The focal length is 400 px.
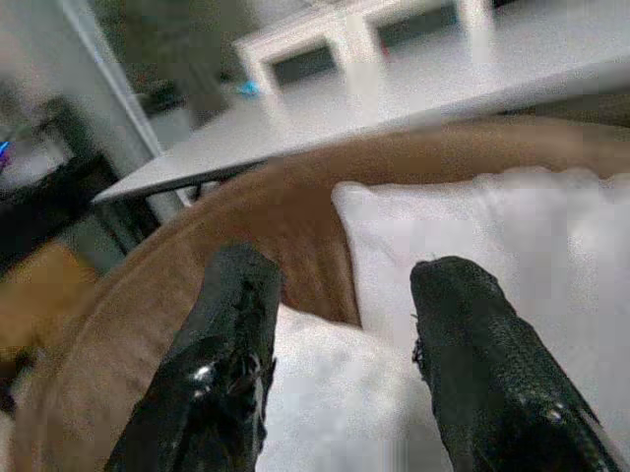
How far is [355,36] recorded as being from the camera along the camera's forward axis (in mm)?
1103

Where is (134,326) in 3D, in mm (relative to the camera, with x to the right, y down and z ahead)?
(-241, 125, 531)

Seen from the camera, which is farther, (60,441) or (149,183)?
(149,183)

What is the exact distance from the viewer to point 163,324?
539 mm

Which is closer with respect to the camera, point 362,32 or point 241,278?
point 241,278

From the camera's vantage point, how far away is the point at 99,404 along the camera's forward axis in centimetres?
49.4

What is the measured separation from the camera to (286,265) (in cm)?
52.1

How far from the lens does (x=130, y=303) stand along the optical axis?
0.541 m

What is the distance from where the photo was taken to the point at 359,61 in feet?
3.745

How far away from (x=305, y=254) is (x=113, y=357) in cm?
28.1

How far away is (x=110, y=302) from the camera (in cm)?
54.2

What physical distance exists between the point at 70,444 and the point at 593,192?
0.581 metres

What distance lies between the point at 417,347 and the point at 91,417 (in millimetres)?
532

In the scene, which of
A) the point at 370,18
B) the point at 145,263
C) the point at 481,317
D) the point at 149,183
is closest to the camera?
the point at 481,317

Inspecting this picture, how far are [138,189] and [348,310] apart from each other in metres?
0.556

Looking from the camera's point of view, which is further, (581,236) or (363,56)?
(363,56)

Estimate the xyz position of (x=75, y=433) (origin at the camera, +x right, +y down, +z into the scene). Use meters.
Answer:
(-0.287, 0.238, 0.477)

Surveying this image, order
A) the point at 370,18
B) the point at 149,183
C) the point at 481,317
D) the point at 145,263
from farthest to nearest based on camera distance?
the point at 370,18, the point at 149,183, the point at 145,263, the point at 481,317

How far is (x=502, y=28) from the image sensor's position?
0.894 m

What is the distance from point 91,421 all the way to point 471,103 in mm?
656

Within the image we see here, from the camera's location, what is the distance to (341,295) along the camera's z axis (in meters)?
0.493

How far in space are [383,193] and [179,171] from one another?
601mm

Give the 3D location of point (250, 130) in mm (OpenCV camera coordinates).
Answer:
(-148, -234, 906)
